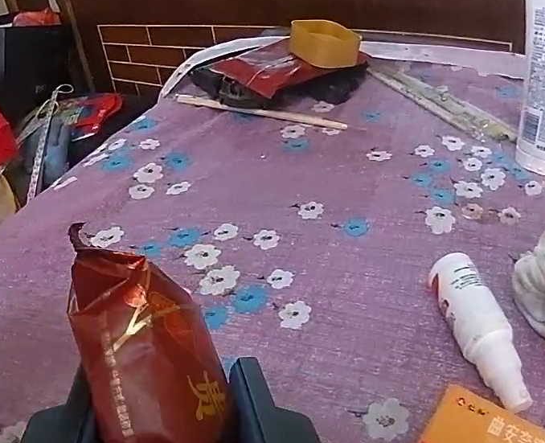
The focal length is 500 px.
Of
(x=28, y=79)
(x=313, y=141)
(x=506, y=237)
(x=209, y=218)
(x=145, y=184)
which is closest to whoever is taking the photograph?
(x=506, y=237)

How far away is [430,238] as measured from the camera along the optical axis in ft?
1.079

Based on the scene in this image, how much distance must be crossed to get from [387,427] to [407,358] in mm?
44

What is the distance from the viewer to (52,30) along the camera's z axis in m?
1.135

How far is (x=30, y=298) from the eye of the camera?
302 mm

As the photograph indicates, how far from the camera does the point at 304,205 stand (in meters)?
0.369

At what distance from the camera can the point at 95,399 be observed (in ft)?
0.290

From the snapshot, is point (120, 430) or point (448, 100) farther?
point (448, 100)

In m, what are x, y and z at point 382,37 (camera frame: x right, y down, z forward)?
(0.199, -0.312, 0.798)

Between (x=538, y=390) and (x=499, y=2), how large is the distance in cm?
70.1

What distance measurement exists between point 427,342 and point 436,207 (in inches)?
5.01

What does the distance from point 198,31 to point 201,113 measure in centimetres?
58.8

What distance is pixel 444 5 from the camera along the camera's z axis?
0.755 m

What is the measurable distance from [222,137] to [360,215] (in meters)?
0.174

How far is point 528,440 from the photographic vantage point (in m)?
0.179

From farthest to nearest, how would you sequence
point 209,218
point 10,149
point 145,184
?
1. point 10,149
2. point 145,184
3. point 209,218

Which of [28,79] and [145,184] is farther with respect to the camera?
[28,79]

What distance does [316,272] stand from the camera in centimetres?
31.0

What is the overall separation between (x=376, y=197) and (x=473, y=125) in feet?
0.560

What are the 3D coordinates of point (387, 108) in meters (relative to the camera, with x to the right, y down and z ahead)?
(0.124, -0.117, 0.501)

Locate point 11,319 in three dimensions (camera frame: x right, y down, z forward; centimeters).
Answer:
(-16.8, 6.5, 28.6)

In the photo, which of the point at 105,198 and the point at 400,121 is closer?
the point at 105,198

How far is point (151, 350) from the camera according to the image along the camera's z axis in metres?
0.091
